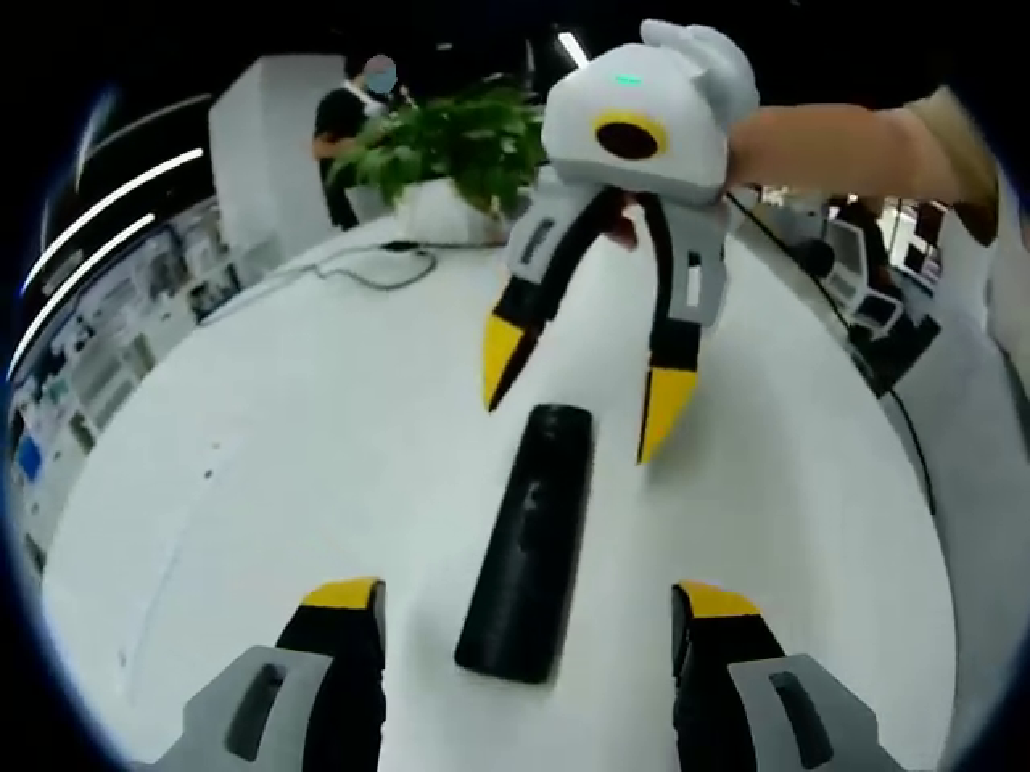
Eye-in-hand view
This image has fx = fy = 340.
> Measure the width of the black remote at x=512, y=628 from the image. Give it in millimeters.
40 mm.
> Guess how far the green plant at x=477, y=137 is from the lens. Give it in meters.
0.356 m.
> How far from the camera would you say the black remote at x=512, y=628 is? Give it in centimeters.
11.8 cm.
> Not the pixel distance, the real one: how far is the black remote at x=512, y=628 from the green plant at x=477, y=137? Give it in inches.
21.2 in.
